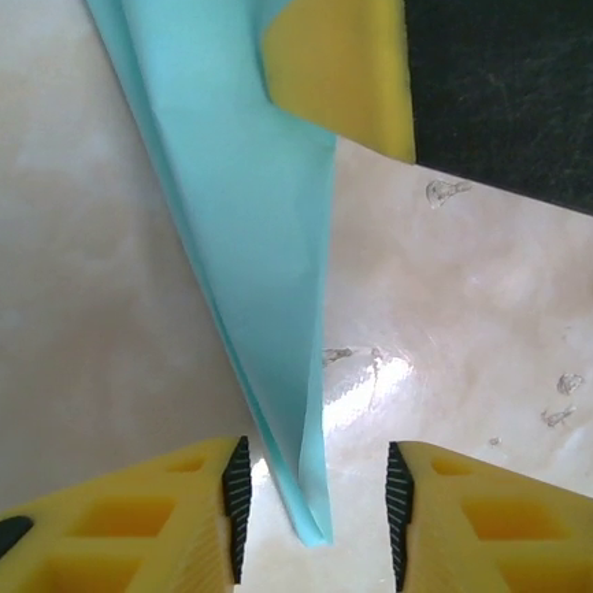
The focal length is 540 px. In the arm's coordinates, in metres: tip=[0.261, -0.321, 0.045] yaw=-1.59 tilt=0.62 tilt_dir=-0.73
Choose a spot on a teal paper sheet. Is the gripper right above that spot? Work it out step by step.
Teal paper sheet: pixel (182, 4)
Where the gripper would land: (263, 422)
Error right in the picture: about -0.019 m
Error up in the picture: about 0.090 m
Picture right, in the arm's axes = (cos(yaw), sin(yaw)) = (cos(-1.59), sin(-1.59)) = (-0.019, -1.000)
Picture up, in the arm's axes = (-sin(yaw), cos(yaw)) = (1.000, -0.019)
Move = error right * picture right + error up * picture up = -0.019 * (-0.019, -1.000) + 0.090 * (1.000, -0.019) = (0.090, 0.017) m
Target = tip + move = (0.261, -0.321) + (0.090, 0.017) = (0.351, -0.304) m
Distance to move = sqrt(0.090^2 + 0.017^2) = 0.092 m
Lined up (within 0.02 m)? 0.092 >= 0.02, so no
